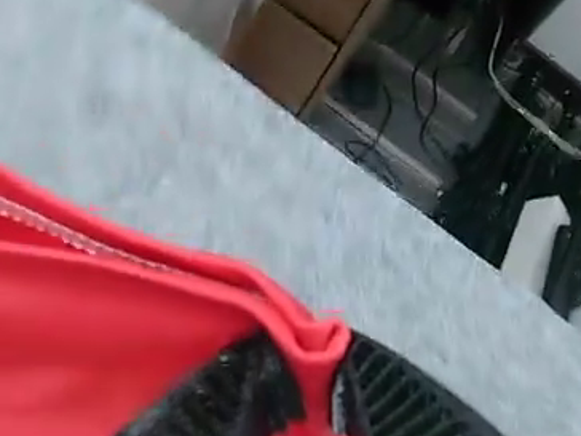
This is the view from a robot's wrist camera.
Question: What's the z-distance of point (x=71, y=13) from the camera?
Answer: Approx. 38.2 cm

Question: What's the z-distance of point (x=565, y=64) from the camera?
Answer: Approx. 146.7 cm

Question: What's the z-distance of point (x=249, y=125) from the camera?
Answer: Approx. 39.1 cm

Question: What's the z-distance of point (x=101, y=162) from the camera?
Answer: Approx. 35.0 cm

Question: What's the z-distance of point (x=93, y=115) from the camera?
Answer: Approx. 36.0 cm

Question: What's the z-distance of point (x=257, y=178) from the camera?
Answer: Approx. 37.8 cm

